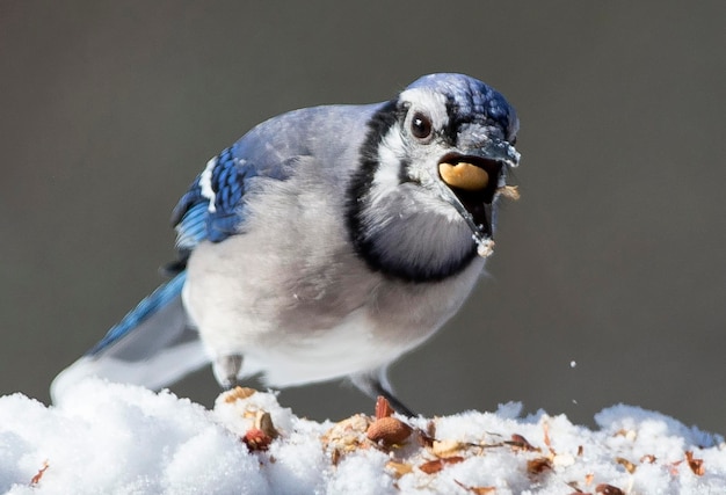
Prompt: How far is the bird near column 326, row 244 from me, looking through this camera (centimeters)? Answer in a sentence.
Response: The bird near column 326, row 244 has a depth from the camera of 40.7 centimeters.

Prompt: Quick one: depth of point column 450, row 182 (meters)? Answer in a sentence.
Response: From the lens, point column 450, row 182 is about 0.374 meters away.

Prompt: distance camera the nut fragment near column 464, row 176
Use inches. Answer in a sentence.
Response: The estimated depth of the nut fragment near column 464, row 176 from the camera is 14.6 inches.

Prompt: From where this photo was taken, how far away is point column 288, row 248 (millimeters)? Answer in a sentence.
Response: The camera sees point column 288, row 248 at a depth of 414 millimeters.

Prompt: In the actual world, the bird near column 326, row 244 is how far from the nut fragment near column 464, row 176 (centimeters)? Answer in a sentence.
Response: The segment joining the bird near column 326, row 244 and the nut fragment near column 464, row 176 has a length of 5.0 centimeters.

